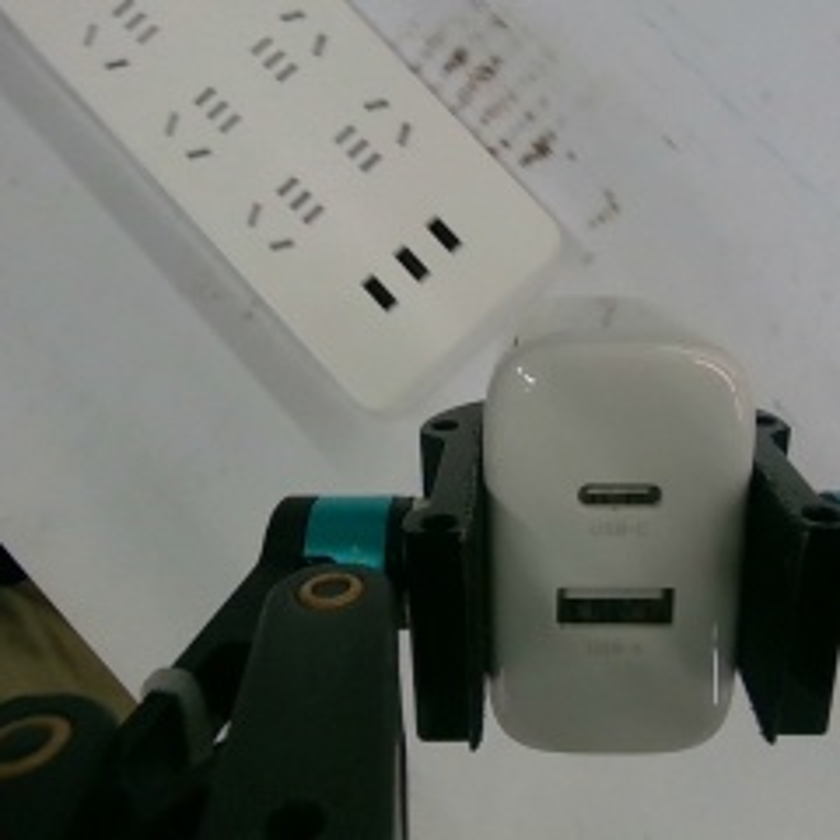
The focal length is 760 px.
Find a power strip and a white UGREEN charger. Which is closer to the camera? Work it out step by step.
Power strip: pixel (379, 232), depth ≈ 24.4 cm
White UGREEN charger: pixel (617, 418), depth ≈ 8.6 cm
Compare the depths: 8.6 < 24.4
Closer to the camera: white UGREEN charger
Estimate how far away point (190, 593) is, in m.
0.266
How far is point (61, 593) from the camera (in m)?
0.268
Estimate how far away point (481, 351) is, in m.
0.267
